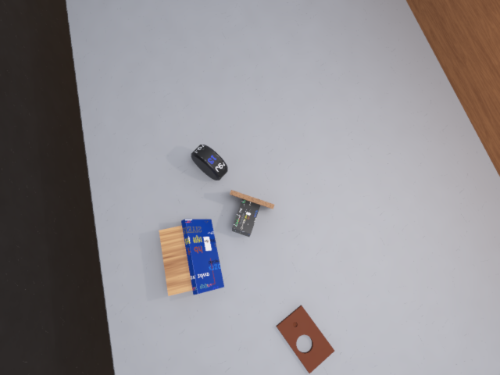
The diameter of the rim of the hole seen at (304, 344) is 3 centimeters.
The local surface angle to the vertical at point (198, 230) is 42 deg.
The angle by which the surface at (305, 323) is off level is 0 deg.
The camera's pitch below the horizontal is 73 deg.
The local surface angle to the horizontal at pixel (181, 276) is 0 deg.
